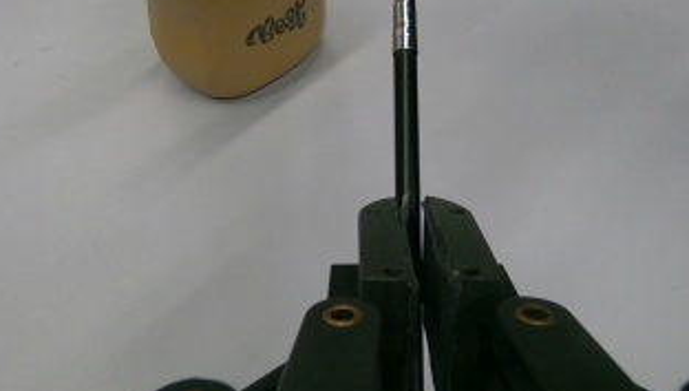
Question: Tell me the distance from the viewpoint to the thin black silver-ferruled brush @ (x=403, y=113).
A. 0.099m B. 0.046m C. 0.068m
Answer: A. 0.099m

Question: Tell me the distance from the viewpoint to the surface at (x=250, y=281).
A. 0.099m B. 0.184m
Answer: B. 0.184m

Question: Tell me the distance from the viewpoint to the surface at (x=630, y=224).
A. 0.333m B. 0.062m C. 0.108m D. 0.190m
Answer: D. 0.190m

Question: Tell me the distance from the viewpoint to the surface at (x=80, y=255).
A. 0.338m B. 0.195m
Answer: B. 0.195m

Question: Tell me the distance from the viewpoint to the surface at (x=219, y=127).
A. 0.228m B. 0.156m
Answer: A. 0.228m

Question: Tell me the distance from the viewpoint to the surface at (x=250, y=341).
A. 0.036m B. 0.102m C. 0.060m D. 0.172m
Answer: D. 0.172m

